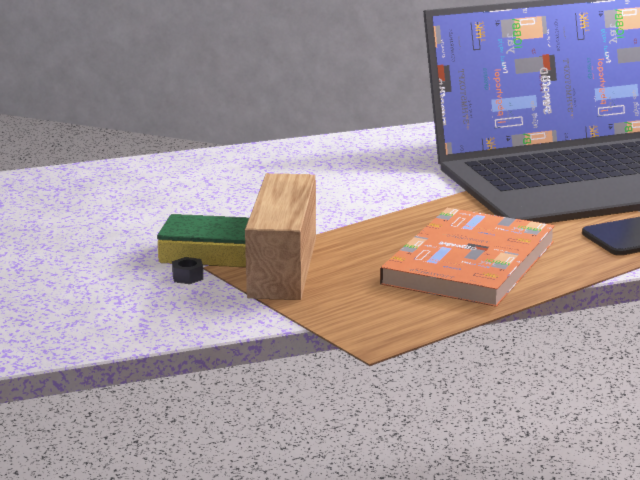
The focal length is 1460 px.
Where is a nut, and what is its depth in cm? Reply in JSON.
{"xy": [187, 270], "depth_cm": 156.5}
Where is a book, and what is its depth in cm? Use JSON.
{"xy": [468, 256], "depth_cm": 157.8}
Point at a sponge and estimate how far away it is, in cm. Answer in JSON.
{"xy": [203, 239], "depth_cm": 159.8}
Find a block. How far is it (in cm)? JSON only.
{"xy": [281, 237], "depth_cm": 149.9}
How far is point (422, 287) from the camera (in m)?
1.542
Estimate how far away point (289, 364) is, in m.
3.102
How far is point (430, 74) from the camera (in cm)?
187.9
